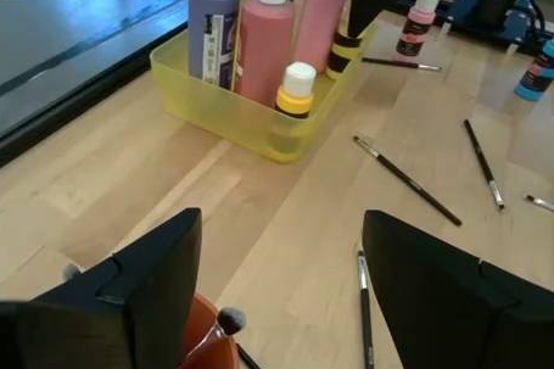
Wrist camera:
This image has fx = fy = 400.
How far is the purple bottle located at 212,17 from the fingertips, broken down into sideways, up-down and forward-back? Answer: Estimate: 1.6 in left, 2.1 in up and 11.5 in forward.
